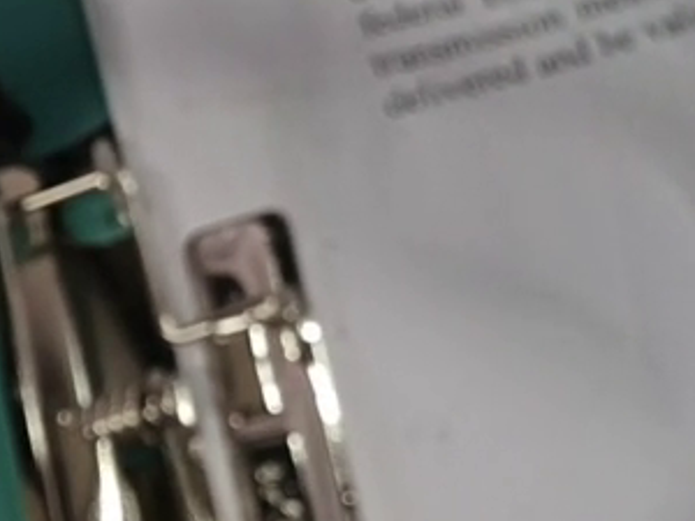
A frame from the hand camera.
[INFO] depth to the surface at (40,501) (mm): 103
[INFO] the surface at (154,170) distance from lens (mm): 108
[INFO] the surface at (179,434) depth (from camera) (mm): 102
[INFO] distance camera to the surface at (408,422) (mm): 100
[INFO] depth at the surface at (571,371) (mm): 100
[INFO] camera range to the surface at (538,399) (mm): 100
[INFO] the surface at (140,417) distance from lens (mm): 103
